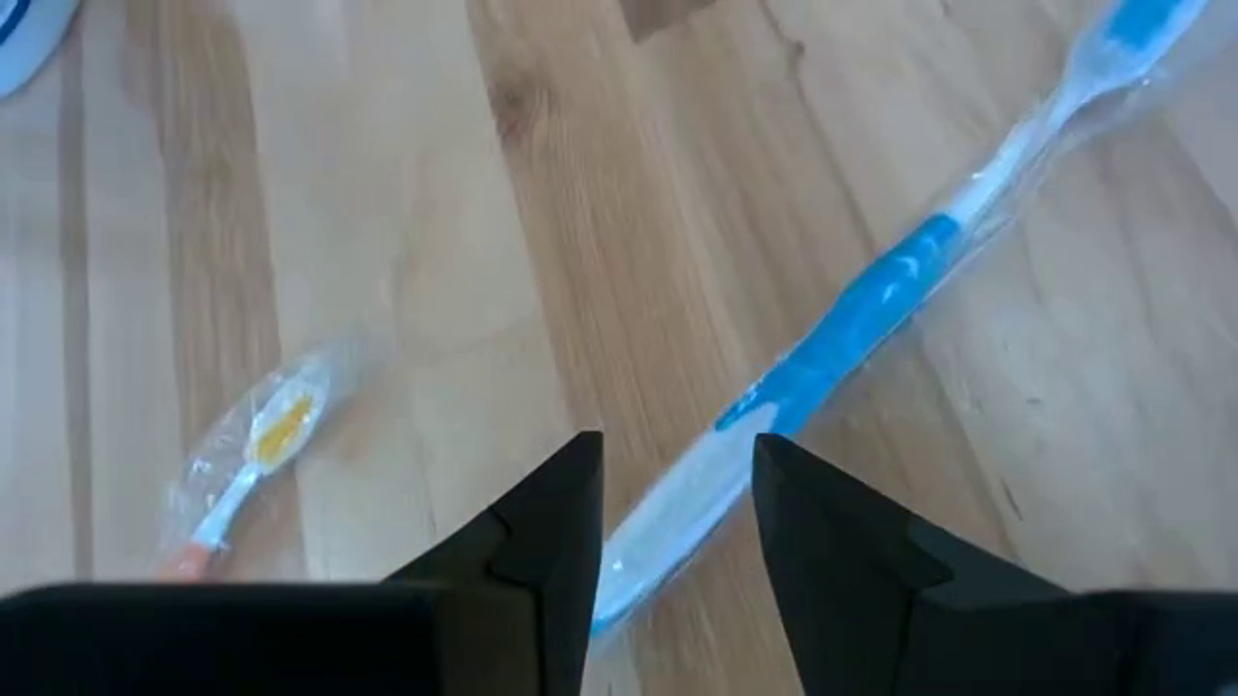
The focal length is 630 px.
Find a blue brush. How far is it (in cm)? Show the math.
Position in the image: (664, 530)
Edge pixels: (859, 278), (903, 320)
Size in pixels = √((903 - 859)² + (320 - 278)²) = 61 px
Physical size ≈ 1.2 cm
Depth = focal length × physical size / size in pixels = 630 × 1.2 / 61 = 12.4 cm
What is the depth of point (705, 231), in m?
0.145
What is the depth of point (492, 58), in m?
0.181
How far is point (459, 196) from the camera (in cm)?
17.6
